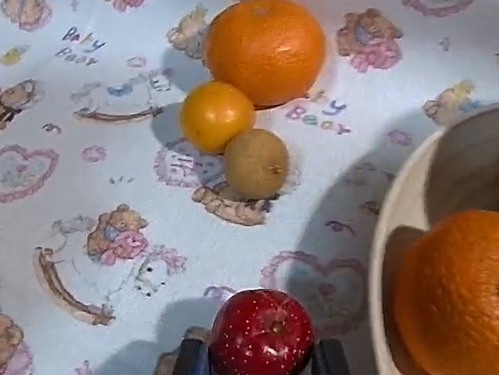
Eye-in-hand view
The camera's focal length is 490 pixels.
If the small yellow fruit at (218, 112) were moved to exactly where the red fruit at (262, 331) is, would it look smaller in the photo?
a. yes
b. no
b
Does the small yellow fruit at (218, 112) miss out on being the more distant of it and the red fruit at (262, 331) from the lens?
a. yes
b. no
b
